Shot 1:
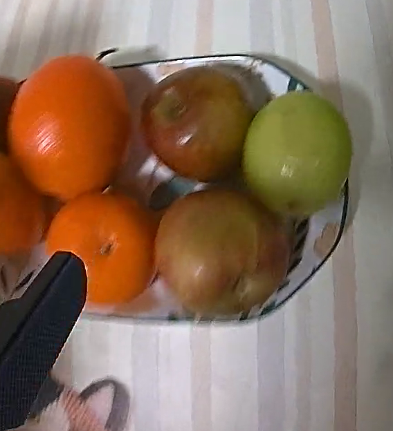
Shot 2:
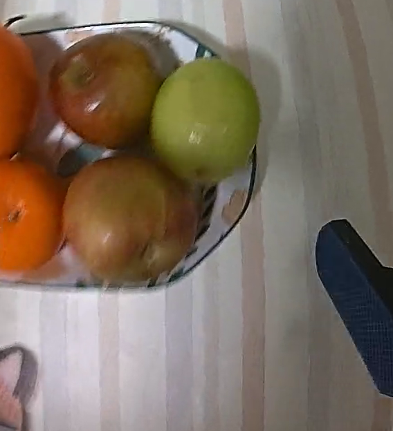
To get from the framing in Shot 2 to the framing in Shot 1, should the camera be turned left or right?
left
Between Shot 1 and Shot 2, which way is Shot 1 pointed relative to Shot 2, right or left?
left
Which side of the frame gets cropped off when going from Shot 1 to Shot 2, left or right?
left
